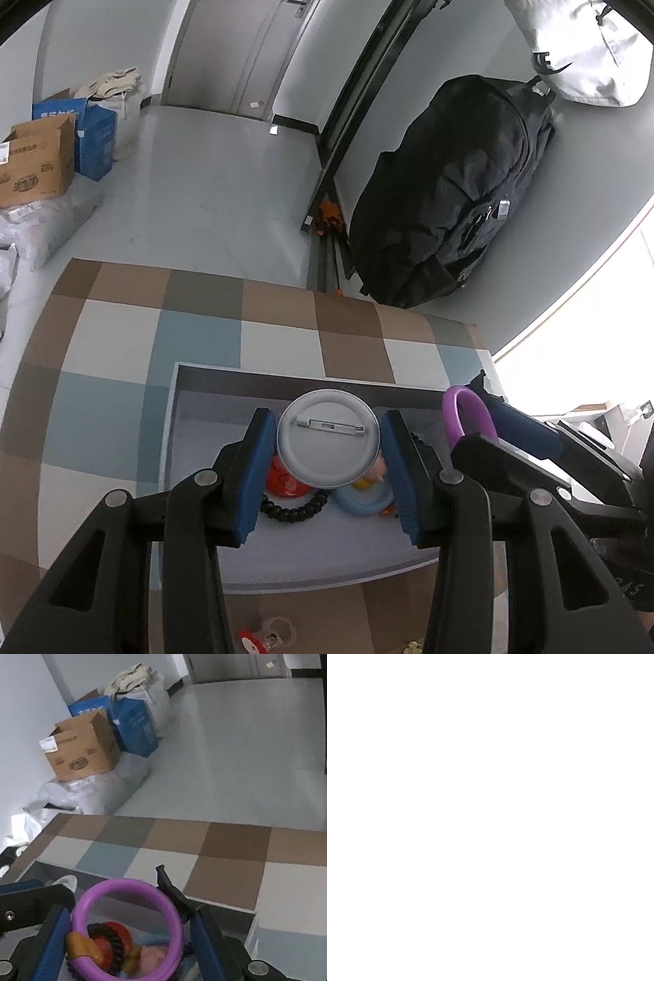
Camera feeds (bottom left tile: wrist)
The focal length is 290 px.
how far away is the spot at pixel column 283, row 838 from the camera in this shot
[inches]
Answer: 9.6 in
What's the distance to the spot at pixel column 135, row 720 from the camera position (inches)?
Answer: 50.9 in
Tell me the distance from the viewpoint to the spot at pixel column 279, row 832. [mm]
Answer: 252 mm
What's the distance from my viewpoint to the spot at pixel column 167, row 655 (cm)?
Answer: 211.2 cm
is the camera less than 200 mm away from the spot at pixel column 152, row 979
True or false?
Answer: true
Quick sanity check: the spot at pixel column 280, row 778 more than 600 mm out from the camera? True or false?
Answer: true
